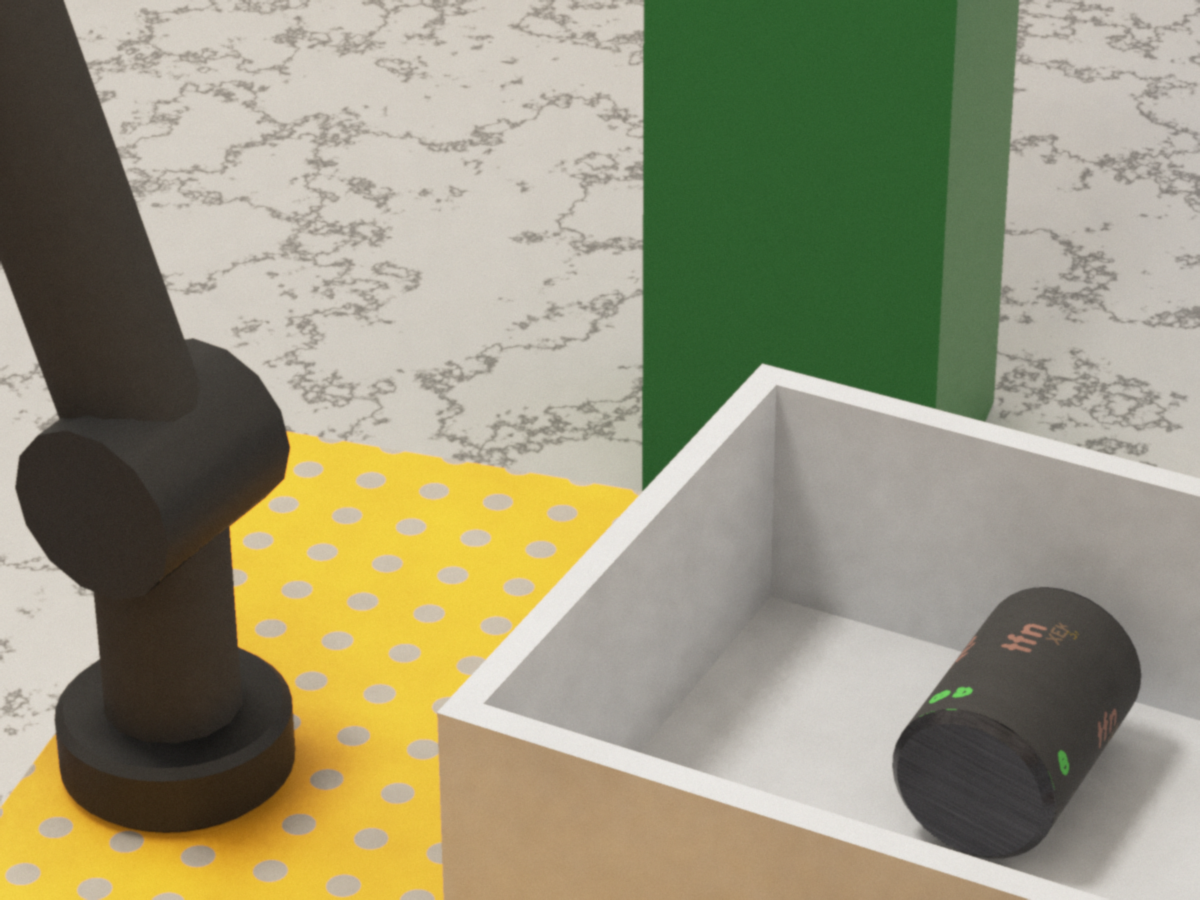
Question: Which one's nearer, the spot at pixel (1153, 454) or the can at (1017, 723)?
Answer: The can at (1017, 723).

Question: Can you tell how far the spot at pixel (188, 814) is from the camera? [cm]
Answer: 157 centimeters.

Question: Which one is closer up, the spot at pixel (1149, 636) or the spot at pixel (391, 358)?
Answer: The spot at pixel (1149, 636).

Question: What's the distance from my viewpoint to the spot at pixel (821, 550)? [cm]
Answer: 170 centimeters.

